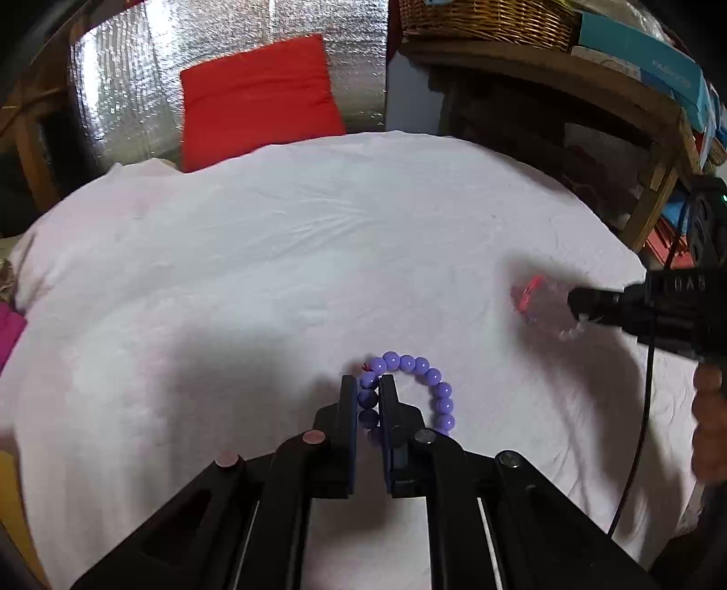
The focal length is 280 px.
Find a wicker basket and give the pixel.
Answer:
(486, 17)

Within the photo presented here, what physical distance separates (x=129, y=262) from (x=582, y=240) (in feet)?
1.824

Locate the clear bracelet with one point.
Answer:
[531, 299]

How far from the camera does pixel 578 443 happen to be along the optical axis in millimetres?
122

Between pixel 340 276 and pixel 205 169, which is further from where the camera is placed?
pixel 205 169

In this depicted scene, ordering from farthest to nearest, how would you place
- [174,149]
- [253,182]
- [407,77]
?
[407,77] → [174,149] → [253,182]

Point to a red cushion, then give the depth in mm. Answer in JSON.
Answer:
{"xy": [258, 95], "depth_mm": 492}

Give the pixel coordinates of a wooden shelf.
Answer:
[636, 100]

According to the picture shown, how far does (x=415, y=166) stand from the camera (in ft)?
1.175

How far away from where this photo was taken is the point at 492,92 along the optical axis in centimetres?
61.8

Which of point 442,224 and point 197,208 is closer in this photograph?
point 442,224

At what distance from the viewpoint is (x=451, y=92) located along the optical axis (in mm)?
723

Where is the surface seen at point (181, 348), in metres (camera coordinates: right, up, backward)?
(-0.127, -0.026, -0.167)

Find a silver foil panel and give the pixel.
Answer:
[132, 95]

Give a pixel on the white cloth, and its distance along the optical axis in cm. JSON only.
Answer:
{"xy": [272, 253], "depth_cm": 22.8}

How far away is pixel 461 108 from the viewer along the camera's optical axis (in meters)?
0.750

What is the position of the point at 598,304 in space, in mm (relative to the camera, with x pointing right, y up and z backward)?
(150, 5, -130)

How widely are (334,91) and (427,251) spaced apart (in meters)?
0.766

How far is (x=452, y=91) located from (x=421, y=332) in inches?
39.21

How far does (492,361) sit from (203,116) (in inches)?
29.81

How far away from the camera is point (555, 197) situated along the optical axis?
1.110 feet

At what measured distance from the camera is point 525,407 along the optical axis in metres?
0.142

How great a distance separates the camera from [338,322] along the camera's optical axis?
181 mm
